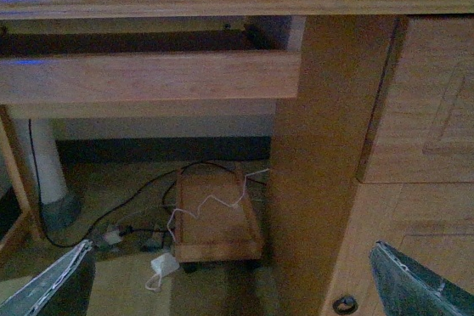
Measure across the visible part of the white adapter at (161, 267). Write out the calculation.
Real size ≈ 11.5 cm
Opposite edges: (145, 286), (172, 256)
Size in pixels = √((172 − 145)² + (286 − 256)²) = 40 px
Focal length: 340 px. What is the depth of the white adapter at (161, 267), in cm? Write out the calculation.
Depth = focal length × real size / size in pixels = 340 × 11.5 / 40 = 97.8 cm
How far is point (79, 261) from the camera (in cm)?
8.9
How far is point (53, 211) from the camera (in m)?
1.095
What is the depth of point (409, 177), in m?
0.430
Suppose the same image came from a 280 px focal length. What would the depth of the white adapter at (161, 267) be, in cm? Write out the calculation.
Depth = focal length × real size / size in pixels = 280 × 11.5 / 40 = 80.5 cm
